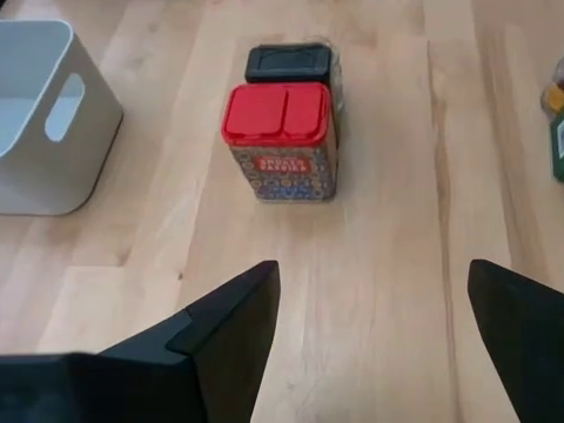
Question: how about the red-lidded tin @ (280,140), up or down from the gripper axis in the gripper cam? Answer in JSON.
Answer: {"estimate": "up"}

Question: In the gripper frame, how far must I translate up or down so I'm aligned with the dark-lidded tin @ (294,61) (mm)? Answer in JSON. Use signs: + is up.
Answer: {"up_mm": 65}

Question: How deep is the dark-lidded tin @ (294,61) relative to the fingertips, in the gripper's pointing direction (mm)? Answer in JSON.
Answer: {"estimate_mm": 174}

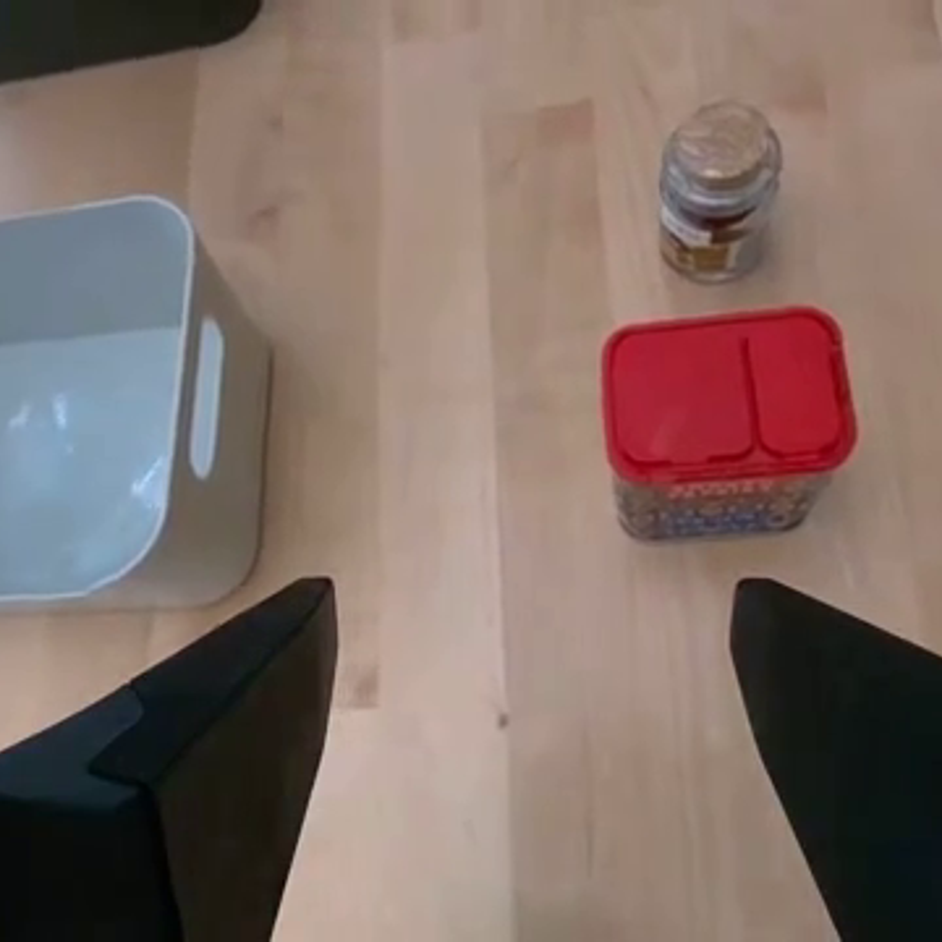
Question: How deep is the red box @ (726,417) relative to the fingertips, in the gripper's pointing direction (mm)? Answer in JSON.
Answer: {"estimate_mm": 123}

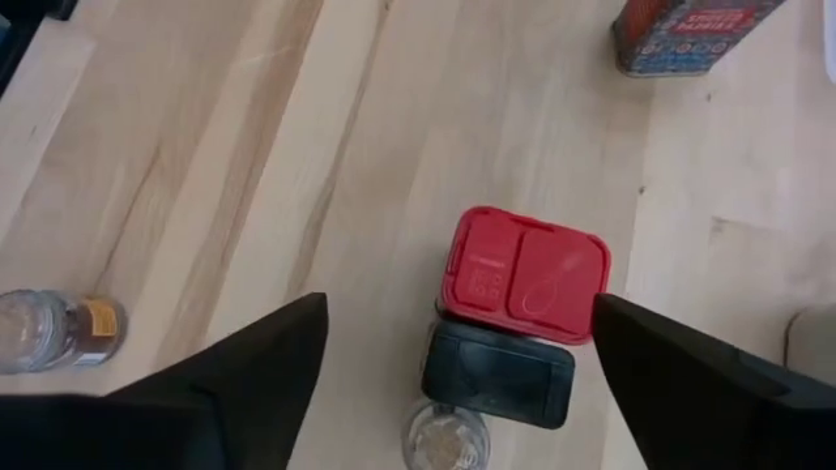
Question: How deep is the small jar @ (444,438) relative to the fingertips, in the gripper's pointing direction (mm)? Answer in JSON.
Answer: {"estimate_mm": 41}

